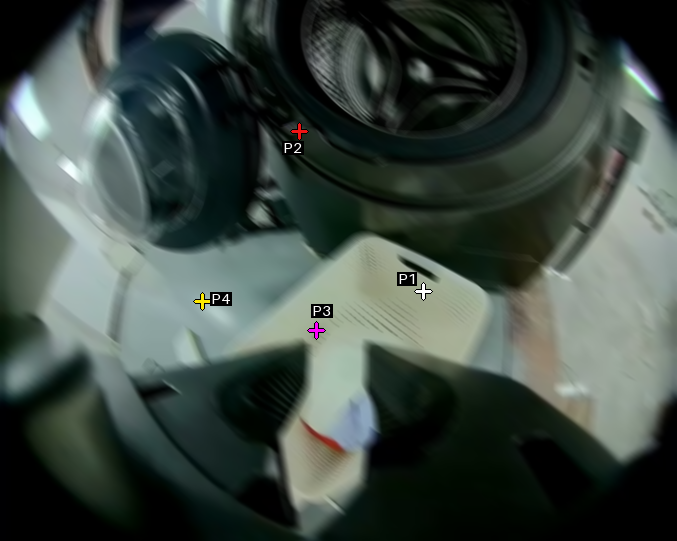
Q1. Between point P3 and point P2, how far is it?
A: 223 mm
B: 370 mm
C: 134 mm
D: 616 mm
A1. B: 370 mm

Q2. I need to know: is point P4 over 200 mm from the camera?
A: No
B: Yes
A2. B: Yes

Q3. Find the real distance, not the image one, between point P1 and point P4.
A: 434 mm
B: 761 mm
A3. B: 761 mm

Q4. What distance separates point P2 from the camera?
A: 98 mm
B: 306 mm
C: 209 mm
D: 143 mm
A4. C: 209 mm

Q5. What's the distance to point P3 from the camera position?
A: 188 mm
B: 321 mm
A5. B: 321 mm

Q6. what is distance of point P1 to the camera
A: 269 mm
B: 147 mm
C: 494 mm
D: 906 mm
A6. A: 269 mm

